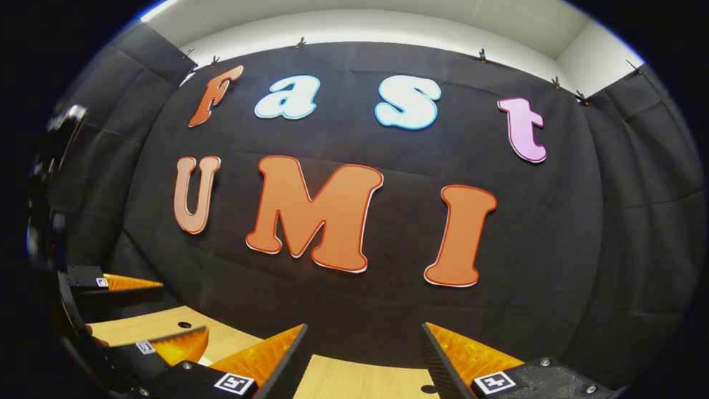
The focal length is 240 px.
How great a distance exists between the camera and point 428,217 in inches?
23.15

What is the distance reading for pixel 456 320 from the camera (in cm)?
53.4

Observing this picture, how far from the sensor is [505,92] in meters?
0.61

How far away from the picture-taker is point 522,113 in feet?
1.94

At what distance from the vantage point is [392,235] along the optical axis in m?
0.59

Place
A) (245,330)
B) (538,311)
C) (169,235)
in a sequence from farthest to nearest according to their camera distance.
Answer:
1. (169,235)
2. (245,330)
3. (538,311)

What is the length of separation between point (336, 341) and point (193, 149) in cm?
96.1

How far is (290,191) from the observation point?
65.5cm

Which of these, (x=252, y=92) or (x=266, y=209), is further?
(x=252, y=92)

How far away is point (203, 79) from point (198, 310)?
1250 millimetres

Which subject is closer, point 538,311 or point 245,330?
point 538,311

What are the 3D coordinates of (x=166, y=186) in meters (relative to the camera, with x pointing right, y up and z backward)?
(-0.813, 0.096, -0.756)

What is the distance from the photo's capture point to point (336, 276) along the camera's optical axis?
603 millimetres

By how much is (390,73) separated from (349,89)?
6.25 inches

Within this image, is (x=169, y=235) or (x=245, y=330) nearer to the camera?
(x=245, y=330)

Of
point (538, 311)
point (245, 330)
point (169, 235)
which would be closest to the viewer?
point (538, 311)

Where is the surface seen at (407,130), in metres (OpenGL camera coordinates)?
(0.150, 0.230, -0.637)

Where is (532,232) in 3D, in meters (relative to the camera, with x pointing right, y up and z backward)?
(0.531, -0.094, -0.537)

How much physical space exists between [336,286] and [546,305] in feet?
2.30

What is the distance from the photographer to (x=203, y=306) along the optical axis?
658 mm

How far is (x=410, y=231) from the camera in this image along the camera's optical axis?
0.59 meters

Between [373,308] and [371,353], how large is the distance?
0.621ft

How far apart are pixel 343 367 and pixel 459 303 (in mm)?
434
